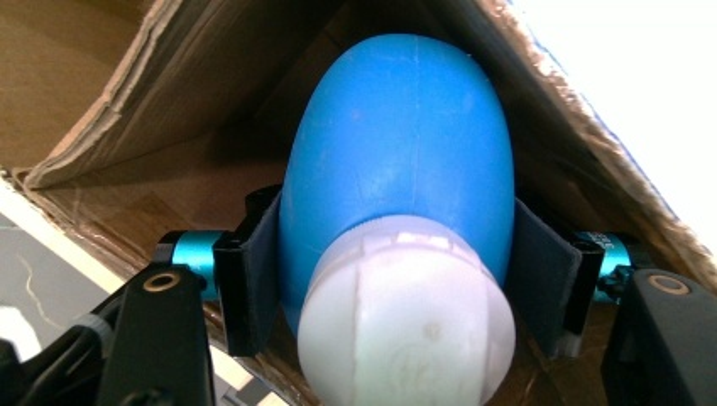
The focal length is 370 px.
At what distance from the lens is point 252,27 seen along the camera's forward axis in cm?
11.8

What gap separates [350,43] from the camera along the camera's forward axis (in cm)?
21.8

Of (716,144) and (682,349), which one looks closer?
(682,349)

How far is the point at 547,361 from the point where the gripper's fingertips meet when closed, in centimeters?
7.9

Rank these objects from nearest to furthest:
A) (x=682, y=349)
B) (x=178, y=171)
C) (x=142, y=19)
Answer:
(x=682, y=349)
(x=178, y=171)
(x=142, y=19)

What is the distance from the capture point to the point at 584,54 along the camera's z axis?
8.45 inches

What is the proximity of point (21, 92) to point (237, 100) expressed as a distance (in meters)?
0.083

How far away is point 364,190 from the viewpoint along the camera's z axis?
0.079m

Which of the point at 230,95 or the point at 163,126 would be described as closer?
the point at 163,126

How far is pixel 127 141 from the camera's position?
0.318 ft

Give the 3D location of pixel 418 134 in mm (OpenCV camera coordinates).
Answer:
(14, -15, 82)

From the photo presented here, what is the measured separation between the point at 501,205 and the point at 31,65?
142 mm

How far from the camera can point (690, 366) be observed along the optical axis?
51mm

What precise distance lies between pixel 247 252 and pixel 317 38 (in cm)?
18.1

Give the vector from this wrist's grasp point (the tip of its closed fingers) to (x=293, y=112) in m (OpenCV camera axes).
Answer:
(-0.051, -0.064, 0.120)

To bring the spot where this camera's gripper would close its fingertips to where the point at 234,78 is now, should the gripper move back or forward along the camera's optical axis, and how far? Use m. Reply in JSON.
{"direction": "forward", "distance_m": 0.029}

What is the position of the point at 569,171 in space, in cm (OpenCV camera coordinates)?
(5.6, -0.8, 9.6)

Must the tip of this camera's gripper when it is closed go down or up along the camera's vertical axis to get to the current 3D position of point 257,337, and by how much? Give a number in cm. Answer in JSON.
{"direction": "down", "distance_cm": 2.2}

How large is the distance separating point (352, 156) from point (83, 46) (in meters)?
0.132

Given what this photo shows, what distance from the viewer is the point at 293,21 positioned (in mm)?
153

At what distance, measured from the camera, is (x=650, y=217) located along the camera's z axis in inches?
2.94

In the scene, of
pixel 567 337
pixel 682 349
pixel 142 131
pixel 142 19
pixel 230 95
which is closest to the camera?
pixel 682 349

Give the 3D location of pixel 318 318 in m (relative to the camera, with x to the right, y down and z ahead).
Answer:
(-0.006, 0.019, 0.060)

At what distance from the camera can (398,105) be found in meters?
0.084

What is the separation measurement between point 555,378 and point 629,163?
9.1cm
